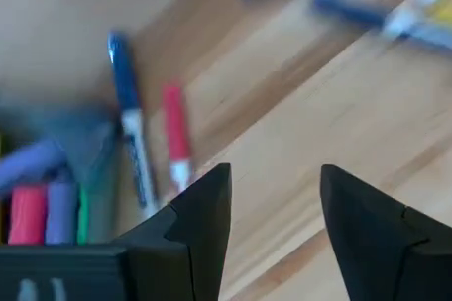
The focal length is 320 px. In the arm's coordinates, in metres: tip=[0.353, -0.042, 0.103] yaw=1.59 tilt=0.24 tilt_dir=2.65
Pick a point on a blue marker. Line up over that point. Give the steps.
Blue marker: at (118, 44)
Spot straight below the gripper: (250, 135)
Error right in the picture ≈ -0.077 m
Error up in the picture ≈ 0.056 m
Picture right, in the arm's axes = (cos(yaw), sin(yaw)) = (cos(1.59), sin(1.59)) = (-0.019, 1.000)
Picture up, in the arm's axes = (-sin(yaw), cos(yaw)) = (-1.000, -0.019)
Move = error right * picture right + error up * picture up = -0.077 * (-0.019, 1.000) + 0.056 * (-1.000, -0.019) = (-0.055, -0.078) m
Goal = tip + move = (0.353, -0.042) + (-0.055, -0.078) = (0.298, -0.120) m
Length of the move = sqrt((-0.055)^2 + (-0.078)^2) = 0.095 m
Lined up before the move (within 0.02 m)? 0.095 >= 0.02, so no
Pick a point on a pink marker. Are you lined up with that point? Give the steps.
Pink marker: at (28, 210)
Spot straight below the gripper: (250, 135)
Error right in the picture ≈ -0.125 m
Error up in the picture ≈ -0.036 m
Picture right, in the arm's axes = (cos(yaw), sin(yaw)) = (cos(1.59), sin(1.59)) = (-0.019, 1.000)
Picture up, in the arm's axes = (-sin(yaw), cos(yaw)) = (-1.000, -0.019)
Move = error right * picture right + error up * picture up = -0.125 * (-0.019, 1.000) + (-0.036) * (-1.000, -0.019) = (0.038, -0.124) m
Goal = tip + move = (0.353, -0.042) + (0.038, -0.124) = (0.391, -0.166) m
Length of the move = sqrt(0.038^2 + (-0.124)^2) = 0.130 m
Lined up (within 0.02 m)? 0.130 >= 0.02, so no
